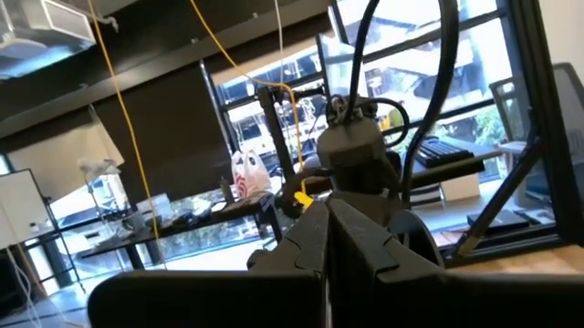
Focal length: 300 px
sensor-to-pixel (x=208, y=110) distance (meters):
3.38
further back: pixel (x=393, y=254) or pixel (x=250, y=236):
pixel (x=250, y=236)
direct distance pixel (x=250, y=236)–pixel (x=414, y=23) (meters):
3.00
